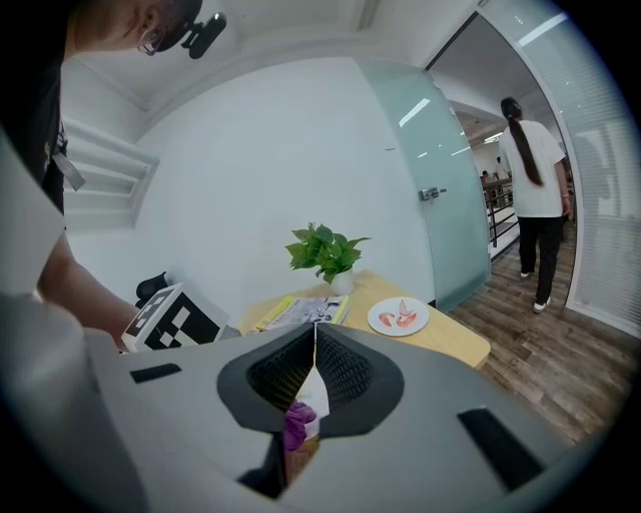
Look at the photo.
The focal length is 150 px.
3D dist the spot at pixel x=186, y=250 to the spot at pixel x=402, y=147: 180cm
the spot at pixel x=368, y=298 depth estimate: 48cm
camera depth of the spot at pixel x=419, y=151: 92cm
